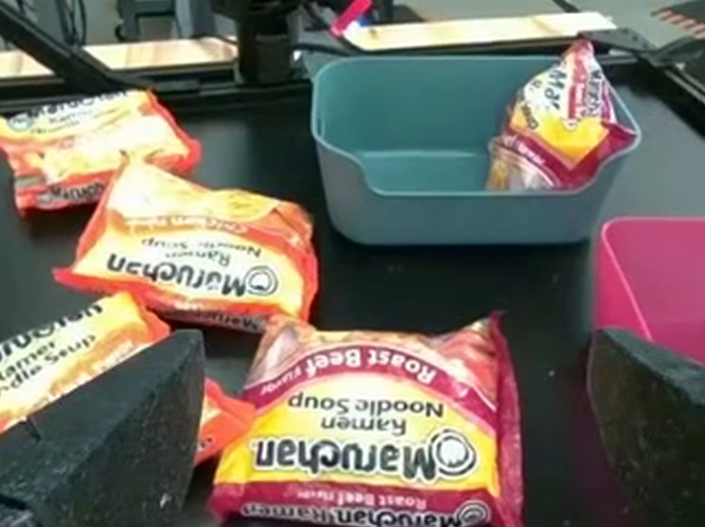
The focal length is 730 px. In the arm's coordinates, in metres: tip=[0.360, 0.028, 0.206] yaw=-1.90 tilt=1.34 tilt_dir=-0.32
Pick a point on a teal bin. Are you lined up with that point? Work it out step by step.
Teal bin: pixel (407, 110)
Going straight down, the gripper lands: below the image
Offset right in the image ≈ 0.023 m
Offset up in the image ≈ 0.423 m
Image right, in the arm's axes = (cos(yaw), sin(yaw)) = (cos(-1.90), sin(-1.90)) = (-0.323, -0.946)
Image up, in the arm's axes = (-sin(yaw), cos(yaw)) = (0.946, -0.323)
Move = offset right × image right + offset up × image up = 0.023 × (-0.323, -0.946) + 0.423 × (0.946, -0.323) = (0.393, -0.158) m
Goal = tip + move = (0.360, 0.028) + (0.393, -0.158) = (0.753, -0.130) m
Length of the move = √(0.393² + (-0.158)²) = 0.424 m
Lined up (within 0.02 m)? 0.424 ≥ 0.02, so no
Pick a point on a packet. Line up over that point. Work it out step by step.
Packet: pixel (378, 449)
Going straight down, the gripper lands: below the image
Offset right in the image ≈ -0.005 m
Offset up in the image ≈ 0.126 m
Image right, in the arm's axes = (cos(yaw), sin(yaw)) = (cos(-1.90), sin(-1.90)) = (-0.323, -0.946)
Image up, in the arm's axes = (-sin(yaw), cos(yaw)) = (0.946, -0.323)
Move = offset right × image right + offset up × image up = -0.005 × (-0.323, -0.946) + 0.126 × (0.946, -0.323) = (0.121, -0.036) m
Goal = tip + move = (0.360, 0.028) + (0.121, -0.036) = (0.481, -0.008) m
Length of the move = √(0.121² + (-0.036)²) = 0.126 m
Lined up to begin with (within 0.02 m)? 0.126 ≥ 0.02, so no
